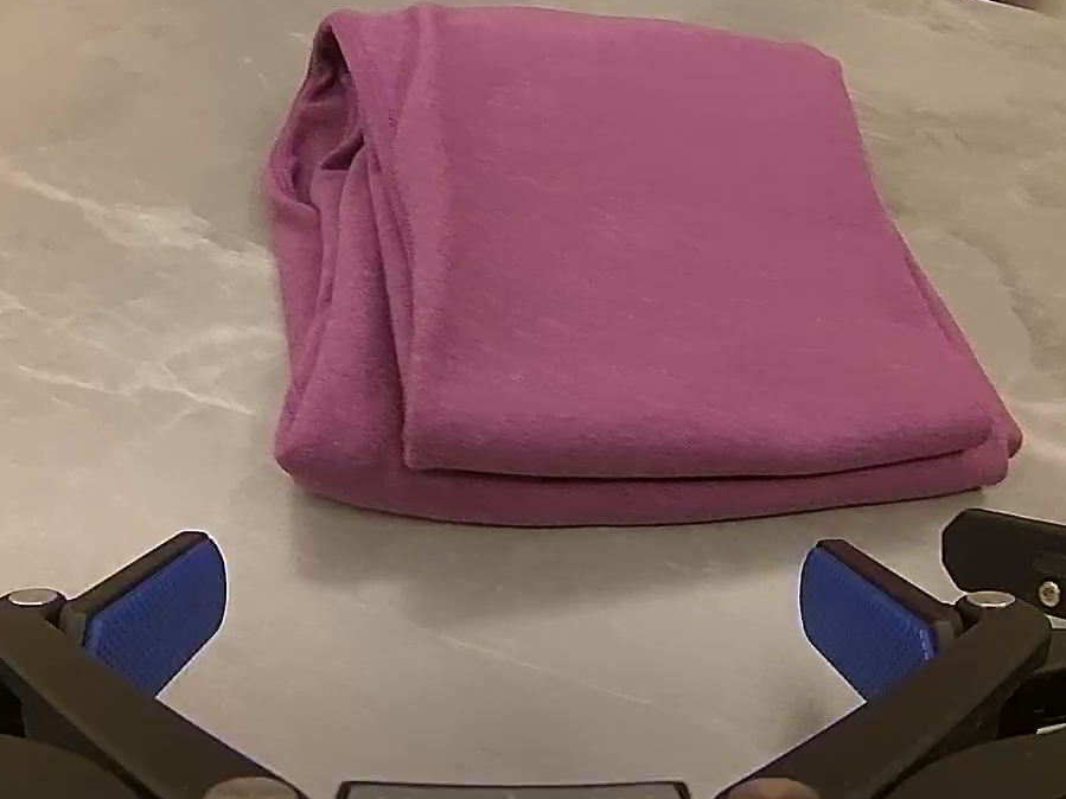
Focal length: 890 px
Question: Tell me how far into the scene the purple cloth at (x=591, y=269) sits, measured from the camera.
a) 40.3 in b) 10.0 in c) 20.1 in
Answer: b

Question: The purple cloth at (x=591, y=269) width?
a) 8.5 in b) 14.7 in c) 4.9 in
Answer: a

